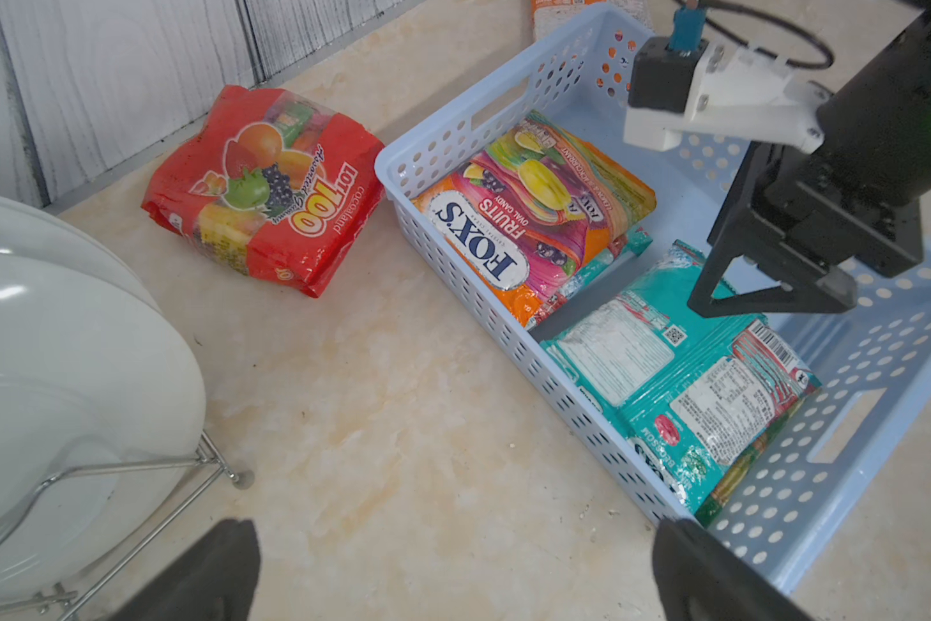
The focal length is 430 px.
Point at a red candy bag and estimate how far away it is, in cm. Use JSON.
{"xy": [268, 188], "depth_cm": 33.0}
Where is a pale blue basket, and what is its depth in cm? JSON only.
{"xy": [889, 348], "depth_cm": 28.5}
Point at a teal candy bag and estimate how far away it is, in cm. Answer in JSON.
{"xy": [689, 380], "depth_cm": 27.1}
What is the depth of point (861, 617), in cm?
27.5
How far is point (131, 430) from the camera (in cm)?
22.3
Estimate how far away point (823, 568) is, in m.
0.284
